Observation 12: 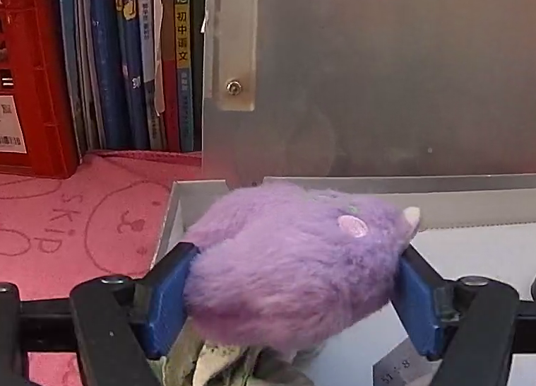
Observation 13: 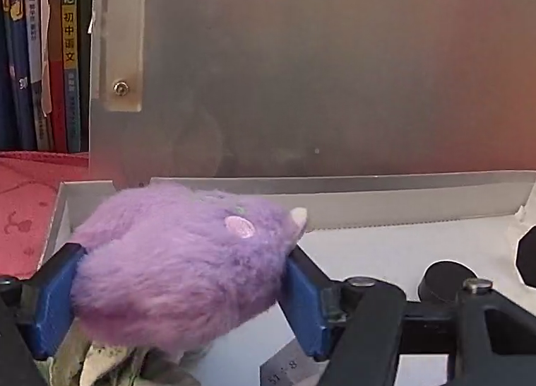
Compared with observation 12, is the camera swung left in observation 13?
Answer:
no
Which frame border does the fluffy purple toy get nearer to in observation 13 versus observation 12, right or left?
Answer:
left
